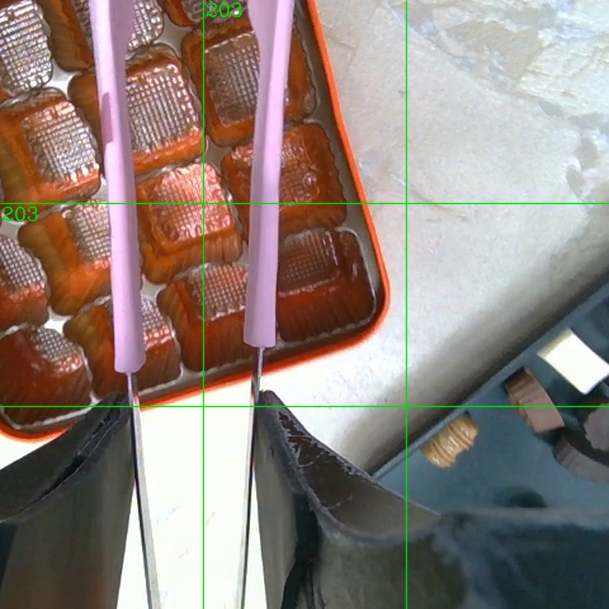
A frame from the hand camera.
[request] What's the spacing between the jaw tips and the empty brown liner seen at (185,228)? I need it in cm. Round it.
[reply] Around 11 centimetres, I'd say.
